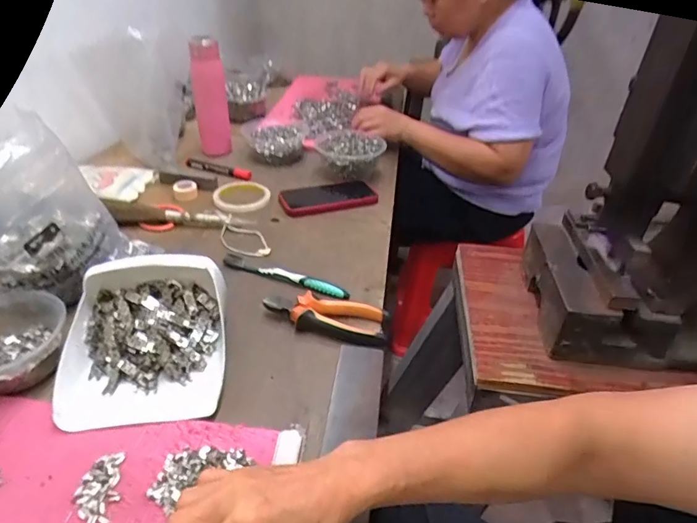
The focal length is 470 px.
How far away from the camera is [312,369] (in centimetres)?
50.6

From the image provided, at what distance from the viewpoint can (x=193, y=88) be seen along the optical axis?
2.993 feet

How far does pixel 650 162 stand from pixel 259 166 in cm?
67.7

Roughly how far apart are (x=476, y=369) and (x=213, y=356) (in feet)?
1.01

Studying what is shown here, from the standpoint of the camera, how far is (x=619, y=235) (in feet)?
1.92

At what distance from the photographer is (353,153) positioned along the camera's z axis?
34.18 inches

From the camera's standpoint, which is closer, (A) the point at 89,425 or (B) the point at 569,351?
(A) the point at 89,425

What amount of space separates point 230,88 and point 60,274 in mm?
688

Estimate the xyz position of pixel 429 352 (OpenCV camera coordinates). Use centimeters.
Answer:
(16.2, 18.0, 92.6)

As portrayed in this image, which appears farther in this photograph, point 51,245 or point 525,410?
point 51,245

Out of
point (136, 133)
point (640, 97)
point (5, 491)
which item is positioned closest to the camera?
point (5, 491)

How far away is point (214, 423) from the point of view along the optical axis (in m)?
0.43

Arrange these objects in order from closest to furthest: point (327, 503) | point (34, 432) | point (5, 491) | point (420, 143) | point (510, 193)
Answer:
point (327, 503) → point (5, 491) → point (34, 432) → point (420, 143) → point (510, 193)

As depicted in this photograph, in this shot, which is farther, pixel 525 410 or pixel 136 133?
pixel 136 133

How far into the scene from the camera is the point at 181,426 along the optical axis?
0.43m

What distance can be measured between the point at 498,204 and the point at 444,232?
396 mm

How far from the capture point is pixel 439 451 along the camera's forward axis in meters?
0.35

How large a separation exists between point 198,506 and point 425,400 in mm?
775

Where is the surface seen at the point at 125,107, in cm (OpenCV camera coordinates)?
(-41.0, -28.2, 85.4)

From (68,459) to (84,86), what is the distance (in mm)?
670

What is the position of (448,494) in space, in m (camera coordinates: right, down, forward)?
(0.076, 0.177, 0.353)

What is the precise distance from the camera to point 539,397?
0.56 metres

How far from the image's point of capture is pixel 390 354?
4.752ft
